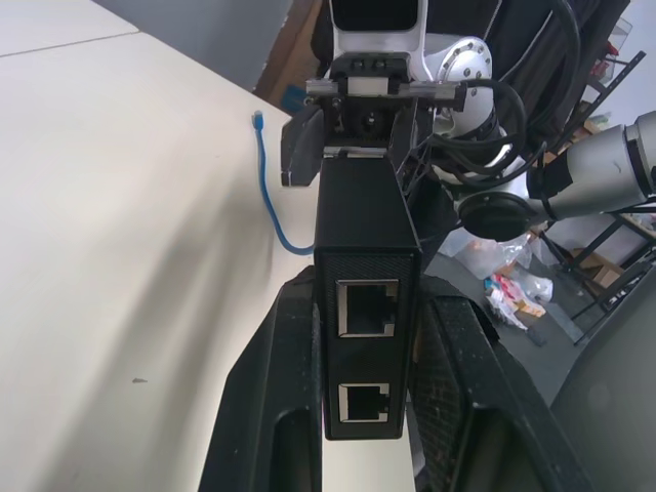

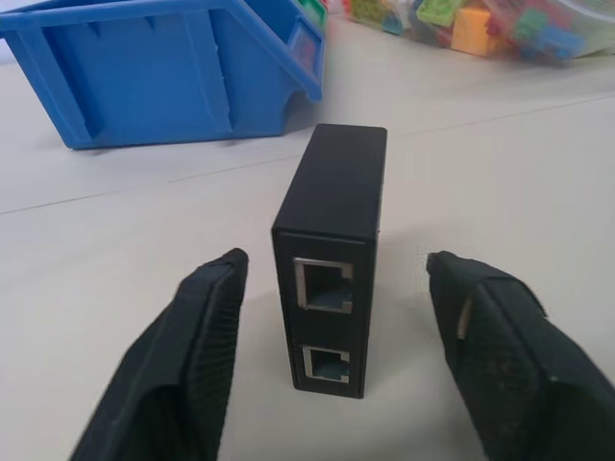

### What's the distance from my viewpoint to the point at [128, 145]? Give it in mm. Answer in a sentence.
The range from the camera to the point at [128, 145] is 251 millimeters.

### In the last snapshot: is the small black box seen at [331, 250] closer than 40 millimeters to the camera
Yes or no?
no

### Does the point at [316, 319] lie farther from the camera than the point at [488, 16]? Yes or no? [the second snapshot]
no

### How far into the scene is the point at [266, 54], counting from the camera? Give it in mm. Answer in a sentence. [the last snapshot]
The point at [266, 54] appears at a camera distance of 206 millimeters.

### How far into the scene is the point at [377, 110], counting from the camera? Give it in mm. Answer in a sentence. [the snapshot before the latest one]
The distance between the lens and the point at [377, 110] is 197 millimeters.

